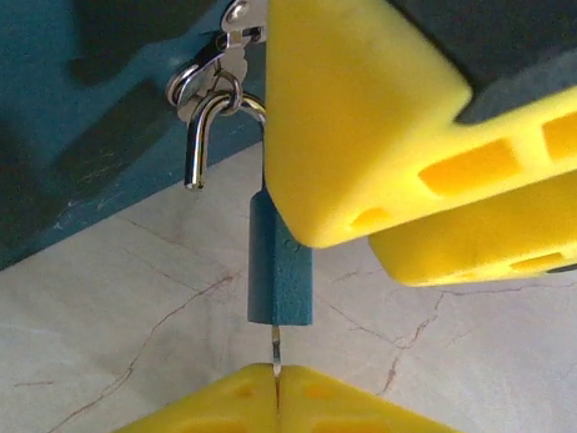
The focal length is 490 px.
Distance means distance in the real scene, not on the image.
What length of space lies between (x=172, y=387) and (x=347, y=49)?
0.09 meters

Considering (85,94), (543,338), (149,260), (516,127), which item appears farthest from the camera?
(543,338)

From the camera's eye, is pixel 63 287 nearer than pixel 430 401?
Yes

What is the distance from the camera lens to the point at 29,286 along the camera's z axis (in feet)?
0.34

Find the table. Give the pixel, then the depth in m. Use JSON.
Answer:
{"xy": [71, 382], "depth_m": 0.096}

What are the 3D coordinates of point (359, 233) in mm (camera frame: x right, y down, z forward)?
(9, 2, 64)

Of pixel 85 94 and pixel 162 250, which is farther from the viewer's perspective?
pixel 162 250

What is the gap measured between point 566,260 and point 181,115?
0.08 meters

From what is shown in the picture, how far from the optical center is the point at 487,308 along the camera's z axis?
0.18 metres

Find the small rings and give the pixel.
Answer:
(237, 94)

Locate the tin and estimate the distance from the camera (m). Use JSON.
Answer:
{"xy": [9, 95], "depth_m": 0.060}

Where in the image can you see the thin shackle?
(204, 146)

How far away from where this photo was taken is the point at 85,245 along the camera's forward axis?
11.5cm

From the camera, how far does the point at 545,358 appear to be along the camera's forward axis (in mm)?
178

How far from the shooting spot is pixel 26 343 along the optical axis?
9.6cm

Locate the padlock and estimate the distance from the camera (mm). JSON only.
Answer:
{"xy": [280, 263], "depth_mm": 86}

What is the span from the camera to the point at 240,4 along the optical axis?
0.08 metres

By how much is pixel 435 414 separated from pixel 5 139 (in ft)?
0.41

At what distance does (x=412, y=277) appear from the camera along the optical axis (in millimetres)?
103

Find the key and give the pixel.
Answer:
(276, 345)

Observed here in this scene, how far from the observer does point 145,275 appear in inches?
4.64

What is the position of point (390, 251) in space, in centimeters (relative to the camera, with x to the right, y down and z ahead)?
(2.2, 0.7, 10.6)

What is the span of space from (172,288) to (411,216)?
7.6 centimetres
